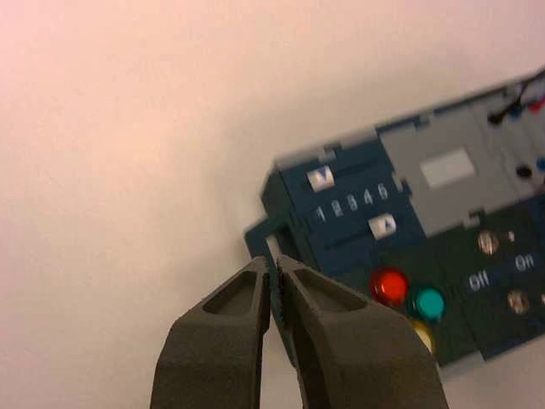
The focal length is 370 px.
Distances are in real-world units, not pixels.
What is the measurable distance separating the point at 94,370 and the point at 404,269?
0.302 meters

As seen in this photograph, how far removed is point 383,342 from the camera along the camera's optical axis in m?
0.075

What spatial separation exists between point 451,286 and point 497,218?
0.257 feet

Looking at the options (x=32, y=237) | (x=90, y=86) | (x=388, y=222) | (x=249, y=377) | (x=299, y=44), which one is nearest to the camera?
(x=249, y=377)

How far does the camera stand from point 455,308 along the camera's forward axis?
314 mm

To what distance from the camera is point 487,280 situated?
324 mm

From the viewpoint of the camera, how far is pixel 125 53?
430mm

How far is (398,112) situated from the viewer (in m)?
0.454

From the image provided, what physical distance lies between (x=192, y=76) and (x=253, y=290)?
0.386 m

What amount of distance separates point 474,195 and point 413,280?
0.100 metres

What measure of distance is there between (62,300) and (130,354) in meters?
0.088

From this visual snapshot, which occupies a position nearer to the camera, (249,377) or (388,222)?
(249,377)

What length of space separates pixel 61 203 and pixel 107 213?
0.051 metres

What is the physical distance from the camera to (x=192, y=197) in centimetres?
39.6

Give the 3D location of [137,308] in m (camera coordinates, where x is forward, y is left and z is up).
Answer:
(0.360, 0.136, -0.105)

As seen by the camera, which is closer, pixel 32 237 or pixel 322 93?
pixel 32 237

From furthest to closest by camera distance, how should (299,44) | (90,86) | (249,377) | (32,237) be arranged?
(299,44), (90,86), (32,237), (249,377)

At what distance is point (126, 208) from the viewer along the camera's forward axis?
15.11 inches

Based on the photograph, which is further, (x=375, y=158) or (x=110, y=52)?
(x=110, y=52)

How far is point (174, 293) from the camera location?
368 mm

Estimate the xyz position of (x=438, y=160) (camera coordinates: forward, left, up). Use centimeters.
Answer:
(34.7, -15.0, 4.0)

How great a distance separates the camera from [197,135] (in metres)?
0.414

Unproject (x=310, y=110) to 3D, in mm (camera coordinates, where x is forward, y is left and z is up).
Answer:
(440, -44, 111)
